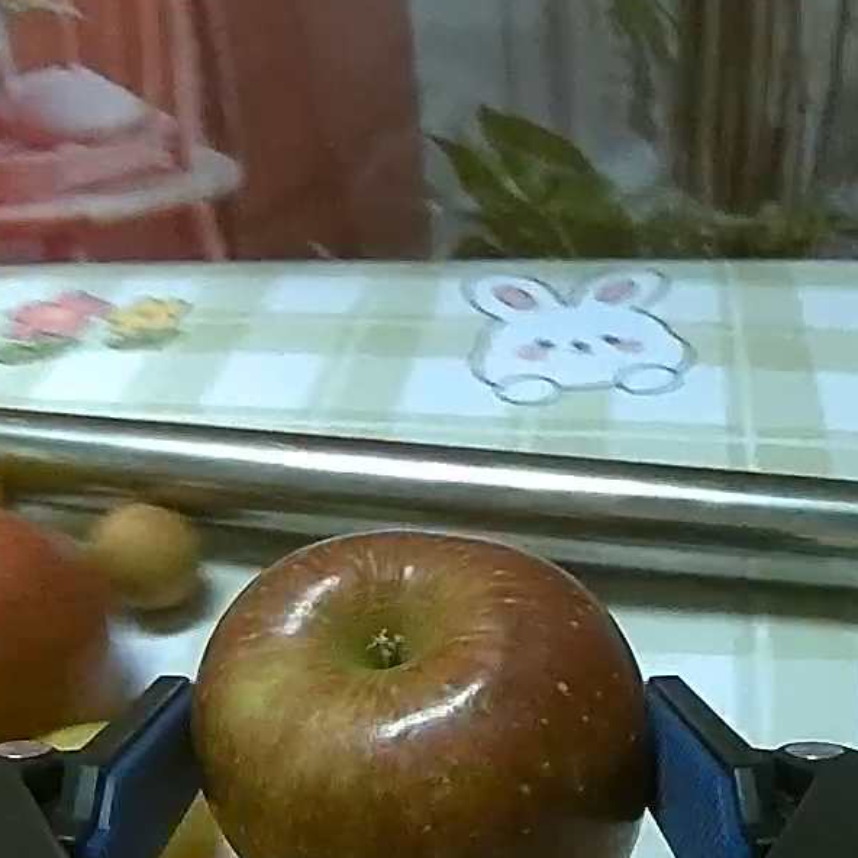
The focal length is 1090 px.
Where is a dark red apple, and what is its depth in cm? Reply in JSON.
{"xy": [425, 750], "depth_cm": 11.3}
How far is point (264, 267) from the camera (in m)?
0.426
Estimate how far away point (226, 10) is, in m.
0.547
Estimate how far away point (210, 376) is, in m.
0.358
